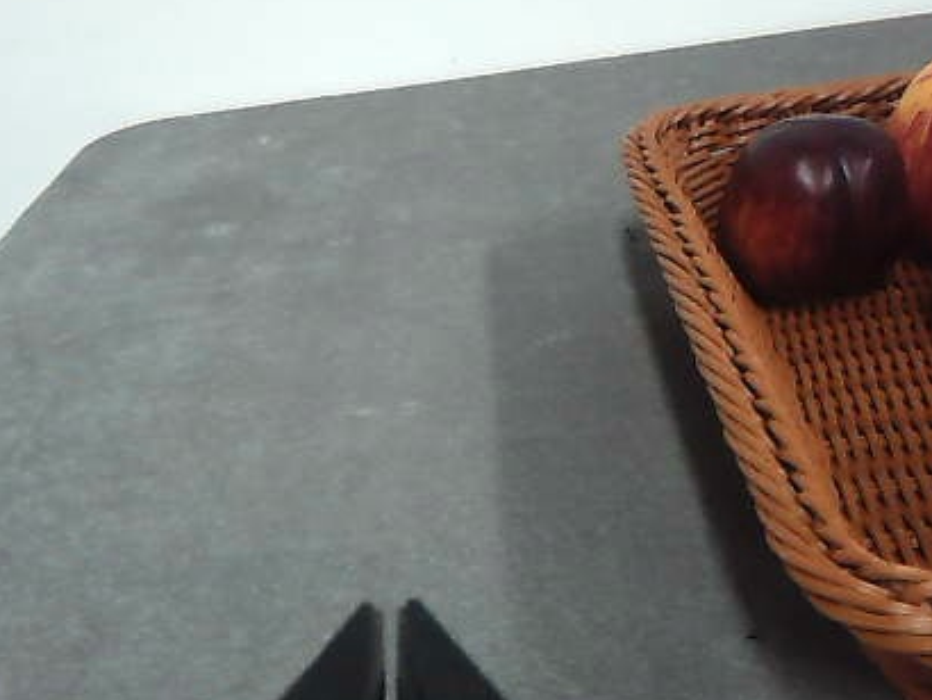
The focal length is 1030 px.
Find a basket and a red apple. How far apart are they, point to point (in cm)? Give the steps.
Basket: at (871, 419), depth ≈ 31.3 cm
Red apple: at (812, 207), depth ≈ 34.2 cm
Offset across the image ≈ 6.9 cm
Depth offset = 34.2 - 31.3 = 2.9 cm
Total distance = sqrt(offset across the image^2 + depth offset^2) = sqrt(6.9^2 + 2.9^2) = 7.5 cm
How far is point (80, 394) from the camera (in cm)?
42.4
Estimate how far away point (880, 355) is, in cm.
34.0
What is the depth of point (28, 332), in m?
0.480
